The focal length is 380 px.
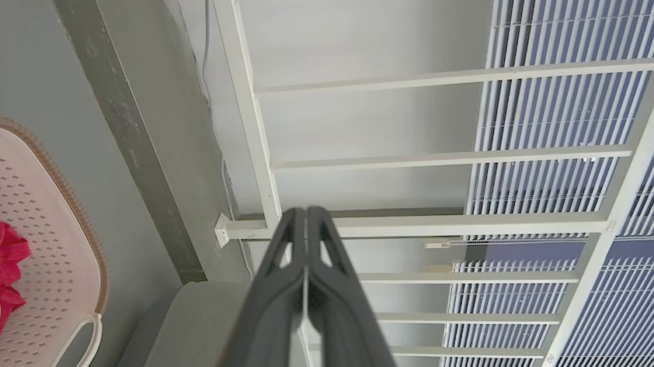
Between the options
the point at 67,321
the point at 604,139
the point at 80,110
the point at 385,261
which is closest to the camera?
the point at 67,321

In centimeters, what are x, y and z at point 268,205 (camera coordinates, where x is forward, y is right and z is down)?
(94.1, -14.7, 5.3)

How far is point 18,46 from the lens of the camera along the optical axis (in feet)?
1.620

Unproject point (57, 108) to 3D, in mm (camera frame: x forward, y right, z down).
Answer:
(560, -424, -120)

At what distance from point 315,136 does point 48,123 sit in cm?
69.0

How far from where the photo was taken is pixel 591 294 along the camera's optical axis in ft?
3.907

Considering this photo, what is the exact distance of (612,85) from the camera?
794 millimetres

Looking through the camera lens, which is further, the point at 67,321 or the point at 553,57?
the point at 553,57

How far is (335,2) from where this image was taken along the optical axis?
90.6 cm

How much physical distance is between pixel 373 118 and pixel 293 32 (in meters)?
0.311

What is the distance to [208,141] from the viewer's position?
3.219ft

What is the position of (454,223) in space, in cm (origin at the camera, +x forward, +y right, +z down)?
(97.2, 31.3, 9.8)

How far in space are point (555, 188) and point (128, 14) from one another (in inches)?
39.43

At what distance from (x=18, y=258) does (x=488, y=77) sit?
2.633ft

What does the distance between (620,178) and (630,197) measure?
0.055m

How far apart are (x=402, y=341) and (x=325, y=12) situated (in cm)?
106.1

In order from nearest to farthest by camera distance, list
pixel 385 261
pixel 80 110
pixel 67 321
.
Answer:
pixel 67 321 → pixel 80 110 → pixel 385 261

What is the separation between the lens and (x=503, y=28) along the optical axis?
777 mm

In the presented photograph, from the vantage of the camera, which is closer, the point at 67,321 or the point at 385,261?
the point at 67,321

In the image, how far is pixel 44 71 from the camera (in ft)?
1.763

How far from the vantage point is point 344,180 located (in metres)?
1.147

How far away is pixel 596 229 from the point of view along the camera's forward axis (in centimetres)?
94.6

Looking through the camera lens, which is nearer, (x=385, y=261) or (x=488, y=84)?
(x=488, y=84)
